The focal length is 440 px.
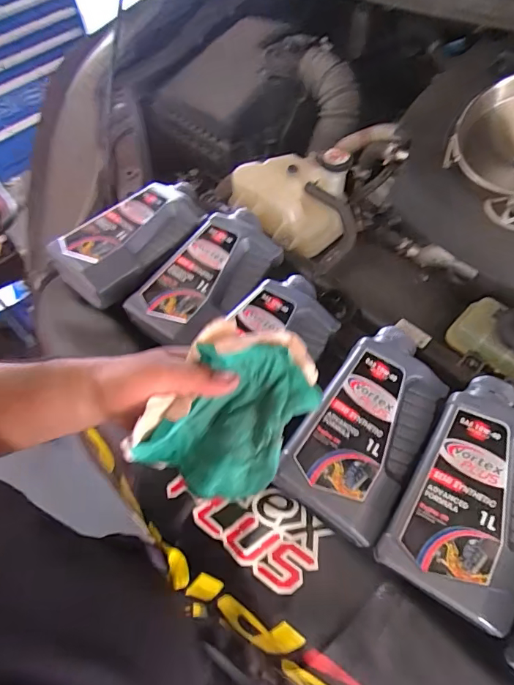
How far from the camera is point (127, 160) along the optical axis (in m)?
0.789

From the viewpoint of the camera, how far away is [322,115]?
875mm

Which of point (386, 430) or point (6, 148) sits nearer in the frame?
point (386, 430)

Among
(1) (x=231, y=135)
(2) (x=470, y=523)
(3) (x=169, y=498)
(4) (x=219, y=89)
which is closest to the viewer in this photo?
(2) (x=470, y=523)

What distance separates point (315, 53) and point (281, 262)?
0.530 meters

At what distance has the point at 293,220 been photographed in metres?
0.654

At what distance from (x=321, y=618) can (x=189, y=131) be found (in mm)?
851

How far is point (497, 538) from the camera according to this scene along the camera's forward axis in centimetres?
38.7

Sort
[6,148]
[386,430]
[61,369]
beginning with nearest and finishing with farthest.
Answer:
[61,369] < [386,430] < [6,148]

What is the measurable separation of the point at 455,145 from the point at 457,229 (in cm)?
11.3

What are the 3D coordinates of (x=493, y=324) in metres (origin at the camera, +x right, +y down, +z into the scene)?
(0.295, -0.022, 0.550)

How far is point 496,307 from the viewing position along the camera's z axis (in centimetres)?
55.9

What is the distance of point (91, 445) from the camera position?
1.925 feet

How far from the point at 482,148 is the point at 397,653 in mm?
633

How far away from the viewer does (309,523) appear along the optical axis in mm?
448

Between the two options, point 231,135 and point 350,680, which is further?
point 231,135

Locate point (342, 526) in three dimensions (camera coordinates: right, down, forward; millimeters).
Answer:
(82, 177, 422)

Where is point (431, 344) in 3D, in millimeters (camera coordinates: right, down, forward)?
(218, 2, 548)

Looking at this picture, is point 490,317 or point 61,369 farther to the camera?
point 490,317

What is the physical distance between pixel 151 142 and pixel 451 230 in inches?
25.37

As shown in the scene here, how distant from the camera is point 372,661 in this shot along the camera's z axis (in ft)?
1.311

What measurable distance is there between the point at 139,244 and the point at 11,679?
0.475m

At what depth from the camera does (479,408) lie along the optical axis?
44.1cm
